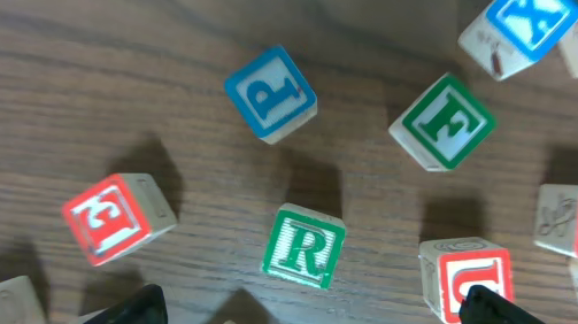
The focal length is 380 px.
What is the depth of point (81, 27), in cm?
18.7
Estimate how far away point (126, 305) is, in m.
0.079
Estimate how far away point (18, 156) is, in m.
0.188
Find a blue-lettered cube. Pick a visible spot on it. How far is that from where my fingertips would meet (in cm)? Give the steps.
Where the fingertips would meet: pixel (306, 307), depth ≈ 9.5 cm
Blue-lettered cube: pixel (531, 15), depth ≈ 15.3 cm
Forward = object depth - fingertip depth = 15.3 - 9.5 = 5.8 cm
Right of the fingertips ≈ 9.2 cm
Down from the fingertips ≈ -10.0 cm
Total distance = √(forward² + right² + down²) = √(5.8² + 9.2² + (-10.0)²) = 14.8 cm
